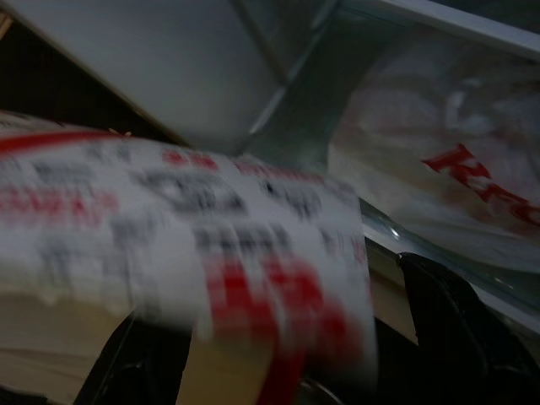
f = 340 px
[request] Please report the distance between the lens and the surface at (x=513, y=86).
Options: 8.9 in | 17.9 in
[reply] 8.9 in
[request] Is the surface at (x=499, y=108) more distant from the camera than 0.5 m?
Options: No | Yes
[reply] No
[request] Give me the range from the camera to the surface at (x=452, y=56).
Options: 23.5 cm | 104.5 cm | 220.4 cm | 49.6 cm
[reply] 23.5 cm
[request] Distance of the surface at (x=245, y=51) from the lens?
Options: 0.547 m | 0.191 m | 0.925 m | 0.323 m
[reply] 0.323 m
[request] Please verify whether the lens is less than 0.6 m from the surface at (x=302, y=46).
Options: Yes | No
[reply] Yes
